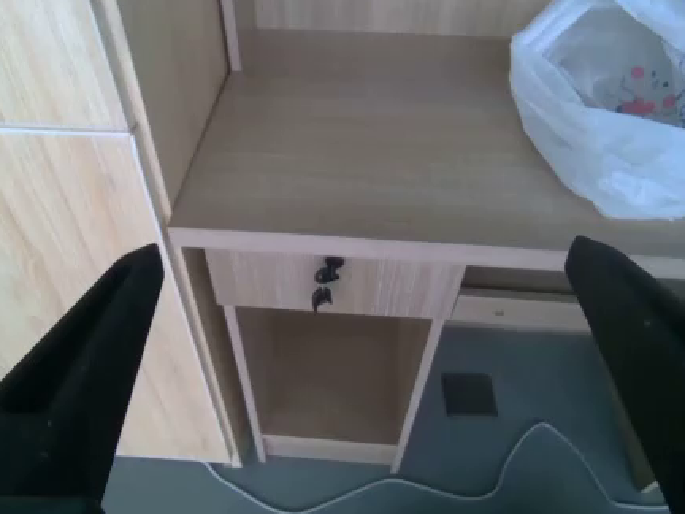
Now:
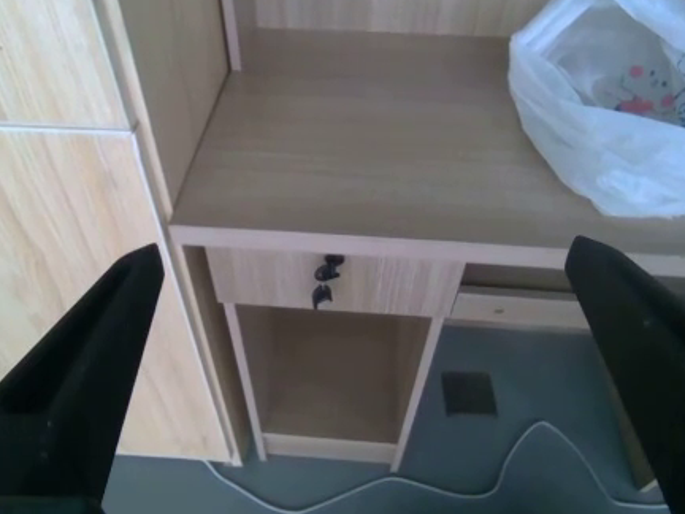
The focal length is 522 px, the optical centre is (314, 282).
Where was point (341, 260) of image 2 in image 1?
[341, 263]
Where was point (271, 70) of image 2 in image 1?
[271, 71]
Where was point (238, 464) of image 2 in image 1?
[238, 465]
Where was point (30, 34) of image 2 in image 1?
[28, 35]
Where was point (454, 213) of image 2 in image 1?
[454, 215]
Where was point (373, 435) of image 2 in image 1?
[373, 437]
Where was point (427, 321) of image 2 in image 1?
[427, 323]
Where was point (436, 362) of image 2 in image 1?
[437, 364]
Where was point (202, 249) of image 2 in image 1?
[201, 252]
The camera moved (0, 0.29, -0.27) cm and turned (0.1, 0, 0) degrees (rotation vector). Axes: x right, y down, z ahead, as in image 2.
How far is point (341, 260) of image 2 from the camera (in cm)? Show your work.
In image 1: (341, 263)
Lens distortion: small
Without the rotation = (341, 263) rotated by (-0.1, 0, 0) degrees = (341, 264)
Shift in y = 264 - 260 = 4 px, too small to triangulate
Estimated depth: about 53.9 cm
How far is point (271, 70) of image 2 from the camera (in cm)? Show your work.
In image 1: (271, 71)
Lens distortion: small
Without the rotation = (271, 71) rotated by (-0.1, 0, 0) degrees = (271, 72)
Shift in y = 72 - 70 = 2 px, too small to triangulate
Estimated depth: about 70.1 cm
